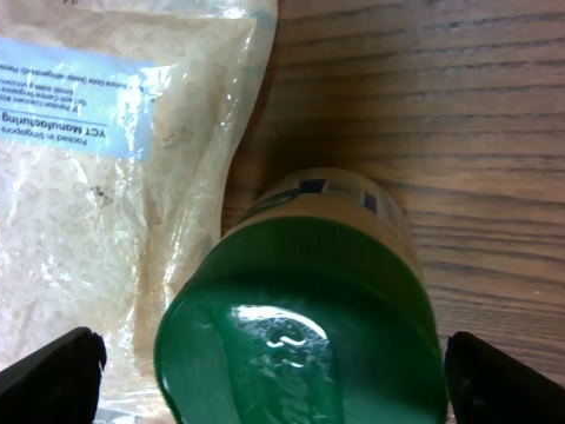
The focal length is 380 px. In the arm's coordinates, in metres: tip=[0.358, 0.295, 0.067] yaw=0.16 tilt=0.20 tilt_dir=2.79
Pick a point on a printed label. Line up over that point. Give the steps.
Printed label: at (19, 92)
Going straight down, the gripper lands at: (280, 350)
Gap right in the picture ≈ -0.094 m
Gap up in the picture ≈ 0.061 m
Picture right, in the arm's axes = (cos(yaw), sin(yaw)) = (cos(0.16), sin(0.16)) = (0.987, 0.159)
Picture up, in the arm's axes = (-sin(yaw), cos(yaw)) = (-0.159, 0.987)
Move = gap right × picture right + gap up × picture up = -0.094 × (0.987, 0.159) + 0.061 × (-0.159, 0.987) = (-0.102, 0.045) m
Goal = tip + move = (0.358, 0.295) + (-0.102, 0.045) = (0.256, 0.340) m
Distance to move = √((-0.102)² + 0.045²) = 0.111 m
Lined up before moving (within 0.02 m)? 0.111 ≥ 0.02, so no
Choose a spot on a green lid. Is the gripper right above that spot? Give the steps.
Green lid: at (299, 343)
Going straight down, the gripper lands at: (280, 350)
Gap right in the picture ≈ 0.006 m
Gap up in the picture ≈ 0.015 m
Picture right, in the arm's axes = (cos(yaw), sin(yaw)) = (cos(0.16), sin(0.16)) = (0.987, 0.159)
Picture up, in the arm's axes = (-sin(yaw), cos(yaw)) = (-0.159, 0.987)
Move = gap right × picture right + gap up × picture up = 0.006 × (0.987, 0.159) + 0.015 × (-0.159, 0.987) = (0.004, 0.016) m
Goal = tip + move = (0.358, 0.295) + (0.004, 0.016) = (0.362, 0.311) m
Distance to move = √(0.004² + 0.016²) = 0.016 m
Lined up (within 0.02 m)? 0.016 < 0.02, so yes
